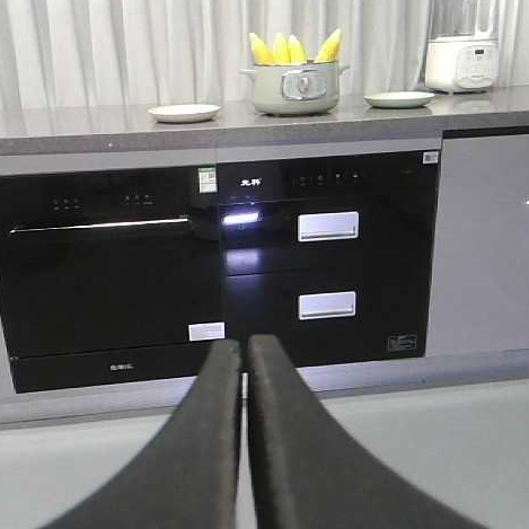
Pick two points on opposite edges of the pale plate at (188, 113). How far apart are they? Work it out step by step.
True size ~ 17.4 cm
Endpoints: (150, 113), (217, 113)
Size in pixels = 217 - 150 = 67 px
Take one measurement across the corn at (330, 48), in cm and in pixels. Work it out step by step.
True size ~ 9.6 cm
Endpoints: (323, 61), (341, 30)
Size in pixels = sqrt((341 - 323)**2 + (61 - 30)**2) = 36 px
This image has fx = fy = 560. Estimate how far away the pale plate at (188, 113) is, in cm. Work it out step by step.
Distance from the camera = focal length * true size / size in pixels = 560 * 17.4 / 67 = 145.4 cm
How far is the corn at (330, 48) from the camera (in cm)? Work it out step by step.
Distance from the camera = focal length * true size / size in pixels = 560 * 9.6 / 36 = 149.3 cm
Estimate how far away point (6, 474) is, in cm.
142.7
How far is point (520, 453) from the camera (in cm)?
142.7
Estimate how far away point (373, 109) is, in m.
1.57
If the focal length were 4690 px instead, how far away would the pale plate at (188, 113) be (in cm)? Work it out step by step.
Distance from the camera = focal length * true size / size in pixels = 4690 * 17.4 / 67 = 1218.0 cm
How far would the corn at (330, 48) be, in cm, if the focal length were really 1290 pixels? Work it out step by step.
Distance from the camera = focal length * true size / size in pixels = 1290 * 9.6 / 36 = 344.0 cm
